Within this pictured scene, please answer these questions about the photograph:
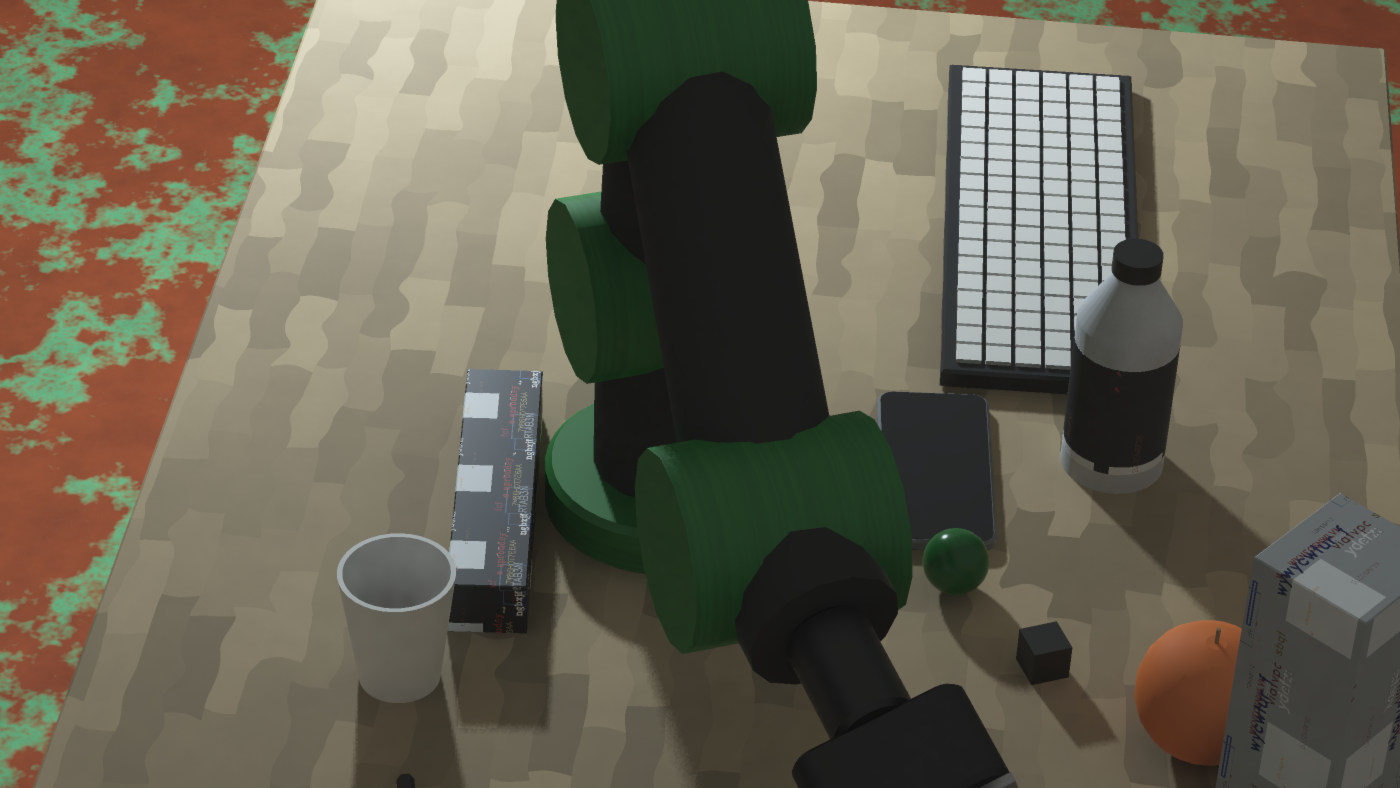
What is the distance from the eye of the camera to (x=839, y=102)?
8.426ft

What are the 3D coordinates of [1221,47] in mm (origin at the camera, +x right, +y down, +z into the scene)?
(380, -253, 2639)

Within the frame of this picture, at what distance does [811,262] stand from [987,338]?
150mm

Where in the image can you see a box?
[496,501]

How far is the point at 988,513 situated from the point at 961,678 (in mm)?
141

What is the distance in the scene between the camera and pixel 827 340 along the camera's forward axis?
2.351 metres

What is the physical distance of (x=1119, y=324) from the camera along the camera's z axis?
85.35 inches

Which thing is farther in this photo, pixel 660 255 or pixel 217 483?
pixel 217 483

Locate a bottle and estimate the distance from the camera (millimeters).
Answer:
(1122,375), 2181 millimeters

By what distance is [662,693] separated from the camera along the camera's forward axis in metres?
2.086

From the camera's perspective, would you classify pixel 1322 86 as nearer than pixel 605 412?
No

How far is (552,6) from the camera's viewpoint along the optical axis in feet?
8.714

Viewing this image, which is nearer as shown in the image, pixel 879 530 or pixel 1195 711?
pixel 879 530

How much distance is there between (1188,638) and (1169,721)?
4.8 cm

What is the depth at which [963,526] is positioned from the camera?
2.197 metres

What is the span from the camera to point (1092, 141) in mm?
2509

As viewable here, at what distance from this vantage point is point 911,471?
7.337 feet

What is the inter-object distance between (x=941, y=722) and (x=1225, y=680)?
0.274m

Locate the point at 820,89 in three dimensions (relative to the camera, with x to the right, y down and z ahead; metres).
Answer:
(0.086, -0.217, 2.581)
